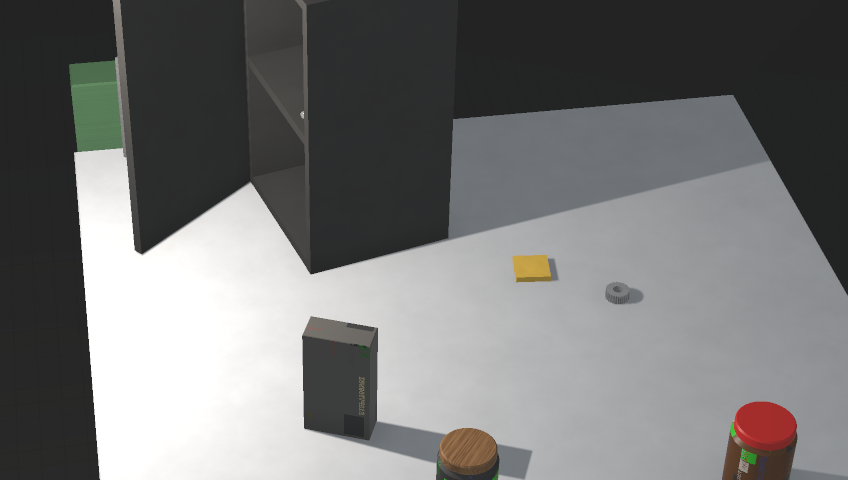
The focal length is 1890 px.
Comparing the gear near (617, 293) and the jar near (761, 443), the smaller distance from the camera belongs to the jar.
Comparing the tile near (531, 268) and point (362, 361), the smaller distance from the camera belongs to point (362, 361).
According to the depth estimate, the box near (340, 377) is 2.38 m from the camera.
